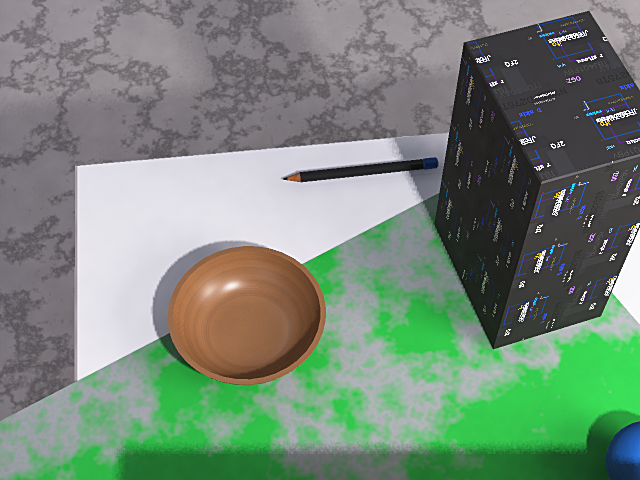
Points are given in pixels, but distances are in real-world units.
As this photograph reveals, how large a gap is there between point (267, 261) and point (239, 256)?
16 mm

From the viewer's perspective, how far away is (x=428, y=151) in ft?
2.35

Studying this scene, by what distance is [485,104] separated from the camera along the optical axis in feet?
1.79

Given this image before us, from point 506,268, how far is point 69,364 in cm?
88.1

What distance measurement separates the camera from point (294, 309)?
2.118 feet

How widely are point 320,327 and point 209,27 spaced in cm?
110.7

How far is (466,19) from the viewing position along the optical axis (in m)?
1.67

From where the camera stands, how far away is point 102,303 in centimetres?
65.6

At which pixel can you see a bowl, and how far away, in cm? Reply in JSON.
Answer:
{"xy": [246, 315], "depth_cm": 64.7}

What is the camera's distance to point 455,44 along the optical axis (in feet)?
5.38

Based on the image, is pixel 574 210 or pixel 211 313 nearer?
pixel 574 210

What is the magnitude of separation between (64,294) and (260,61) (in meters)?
0.45

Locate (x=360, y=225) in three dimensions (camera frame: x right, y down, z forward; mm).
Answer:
(25, -9, 686)

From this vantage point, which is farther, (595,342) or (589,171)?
(595,342)

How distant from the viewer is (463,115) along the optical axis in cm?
58.0

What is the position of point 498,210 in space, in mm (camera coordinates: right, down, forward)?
(90, -15, 568)

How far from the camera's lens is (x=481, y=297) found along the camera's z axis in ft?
2.08
